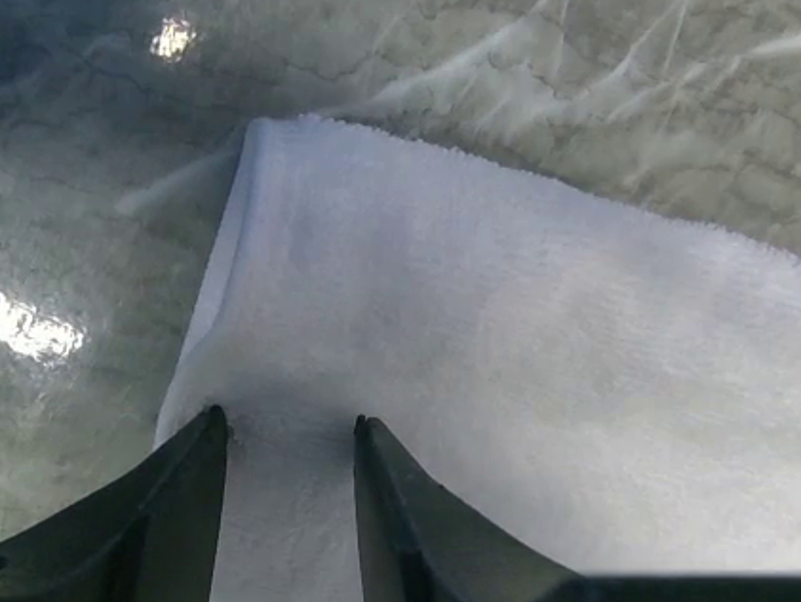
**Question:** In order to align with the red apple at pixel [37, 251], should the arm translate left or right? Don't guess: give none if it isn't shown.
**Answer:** none

